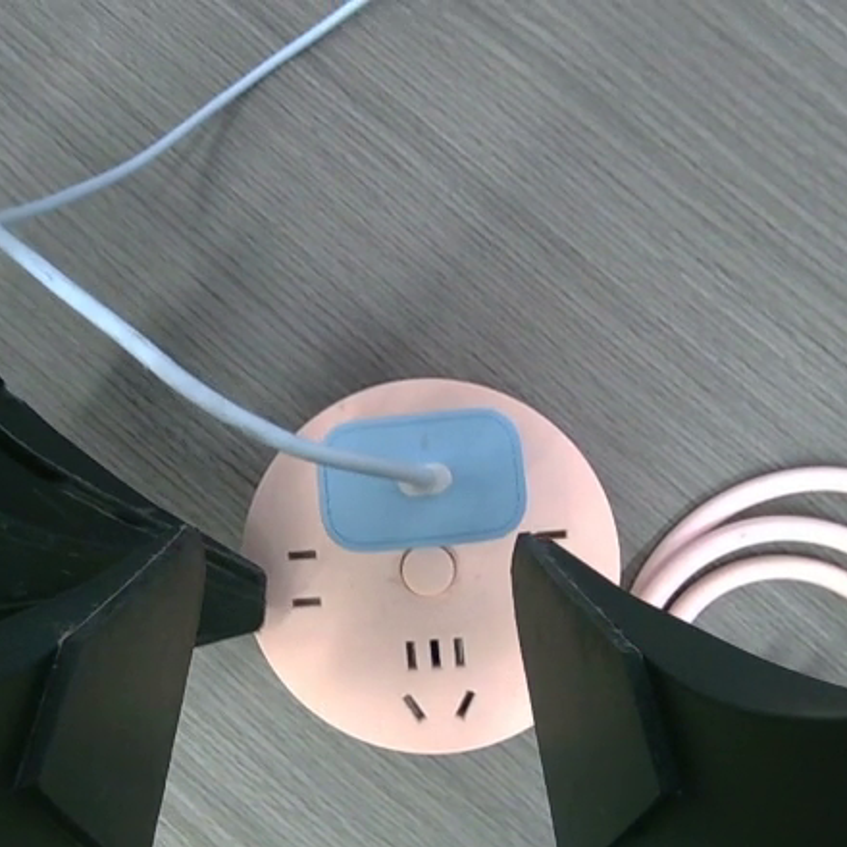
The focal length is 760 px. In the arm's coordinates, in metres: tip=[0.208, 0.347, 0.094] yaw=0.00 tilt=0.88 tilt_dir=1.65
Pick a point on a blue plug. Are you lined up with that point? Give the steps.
Blue plug: pixel (420, 476)
Where the gripper would land if lowered straight down: (357, 548)
Error right in the picture ≈ 0.012 m
Error up in the picture ≈ 0.015 m
Picture right, in the arm's axes = (cos(yaw), sin(yaw)) = (cos(0.00), sin(0.00)) = (1.000, 0.000)
Picture up, in the arm's axes = (-sin(yaw), cos(yaw)) = (0.000, 1.000)
Move = error right · picture right + error up · picture up = 0.012 · (1.000, 0.000) + 0.015 · (0.000, 1.000) = (0.012, 0.015) m
New position = tip + move = (0.208, 0.347) + (0.012, 0.015) = (0.220, 0.362) m
Length of the move = √(0.012² + 0.015²) = 0.019 m
Lined up (within 0.02 m)? 0.019 < 0.02, so yes
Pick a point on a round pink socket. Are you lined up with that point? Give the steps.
Round pink socket: pixel (424, 636)
Where the gripper would land if lowered straight down: (357, 548)
Error right in the picture ≈ 0.013 m
Error up in the picture ≈ -0.028 m
Picture right, in the arm's axes = (cos(yaw), sin(yaw)) = (cos(0.00), sin(0.00)) = (1.000, 0.000)
Picture up, in the arm's axes = (-sin(yaw), cos(yaw)) = (0.000, 1.000)
Move = error right · picture right + error up · picture up = 0.013 · (1.000, 0.000) + (-0.028) · (0.000, 1.000) = (0.013, -0.028) m
New position = tip + move = (0.208, 0.347) + (0.013, -0.028) = (0.221, 0.319) m
Length of the move = √(0.013² + (-0.028)²) = 0.031 m
Lined up (within 0.02 m)? 0.031 ≥ 0.02, so no
